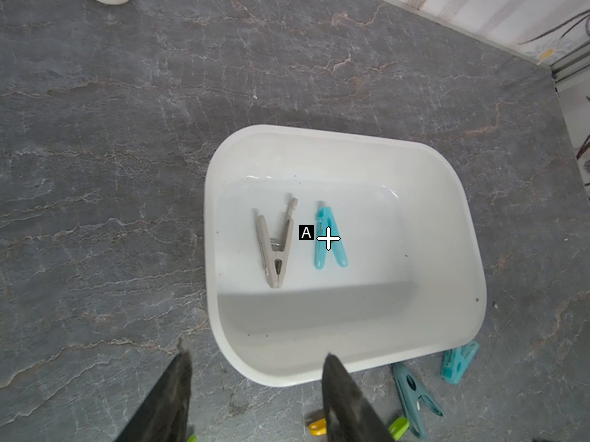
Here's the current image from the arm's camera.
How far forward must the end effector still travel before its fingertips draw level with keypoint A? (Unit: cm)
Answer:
16.4 centimeters.
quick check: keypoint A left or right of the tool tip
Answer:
Right.
